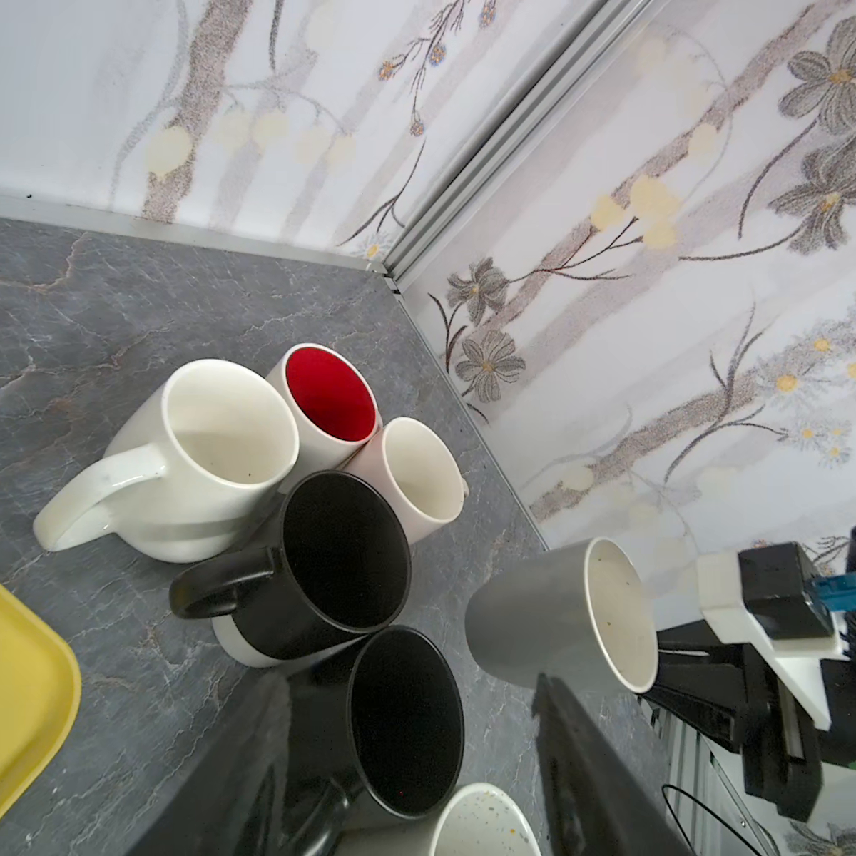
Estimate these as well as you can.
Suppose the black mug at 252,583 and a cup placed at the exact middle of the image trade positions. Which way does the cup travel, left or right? left
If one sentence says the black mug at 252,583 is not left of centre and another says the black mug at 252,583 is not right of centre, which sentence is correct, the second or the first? the second
